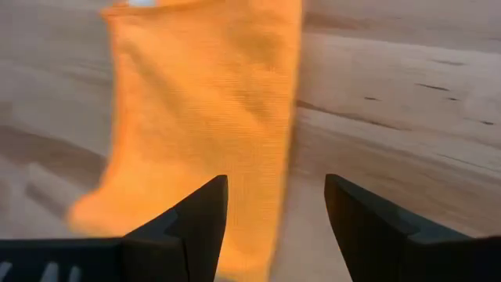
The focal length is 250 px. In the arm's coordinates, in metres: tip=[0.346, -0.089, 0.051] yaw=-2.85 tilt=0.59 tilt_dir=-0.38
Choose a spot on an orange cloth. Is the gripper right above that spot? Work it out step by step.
Orange cloth: at (206, 52)
Spot straight below the gripper: (314, 170)
Gap right in the picture ~ -0.080 m
Gap up in the picture ~ 0.084 m
Picture right, in the arm's axes = (cos(yaw), sin(yaw)) = (cos(-2.85), sin(-2.85)) = (-0.958, -0.287)
Picture up, in the arm's axes = (-sin(yaw), cos(yaw)) = (0.287, -0.958)
Move = gap right * picture right + gap up * picture up = -0.080 * (-0.958, -0.287) + 0.084 * (0.287, -0.958) = (0.101, -0.058) m
Target = tip + move = (0.346, -0.089) + (0.101, -0.058) = (0.447, -0.147) m
Length of the move = sqrt(0.101**2 + (-0.058)**2) = 0.116 m
Lined up (within 0.02 m)? 0.116 >= 0.02, so no
